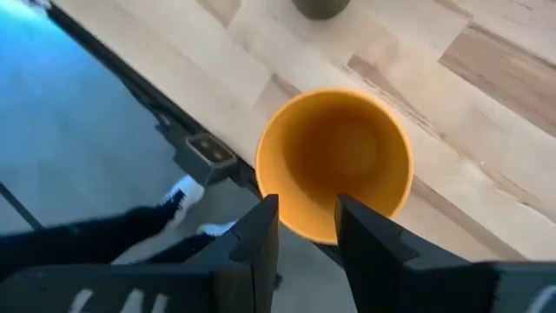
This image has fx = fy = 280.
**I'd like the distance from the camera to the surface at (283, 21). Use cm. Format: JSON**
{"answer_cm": 28.1}

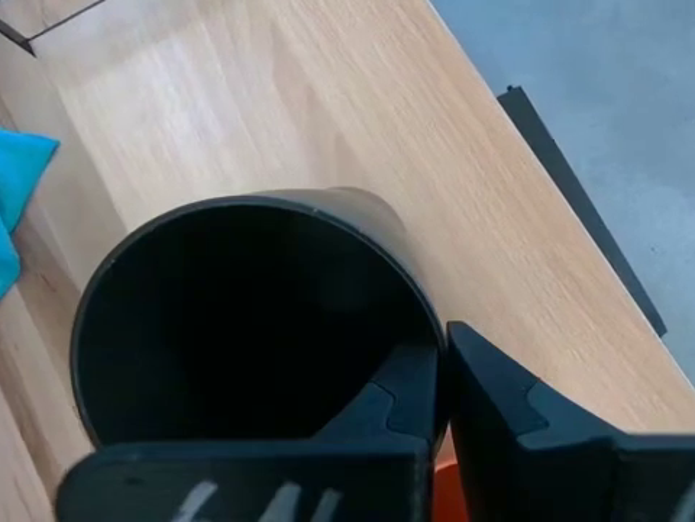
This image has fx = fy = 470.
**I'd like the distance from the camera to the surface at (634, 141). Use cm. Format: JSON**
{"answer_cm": 118.1}

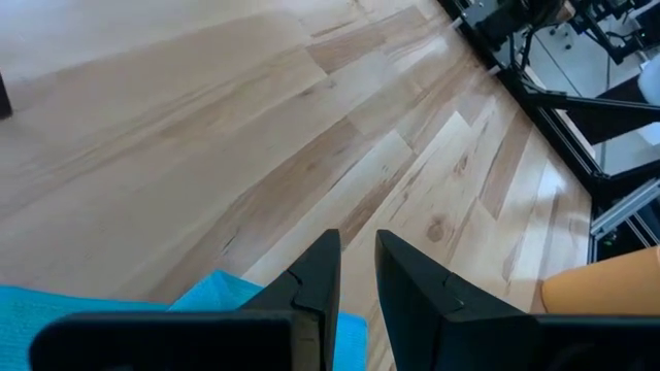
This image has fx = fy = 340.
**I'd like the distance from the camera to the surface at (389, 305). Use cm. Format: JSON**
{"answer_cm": 9.0}

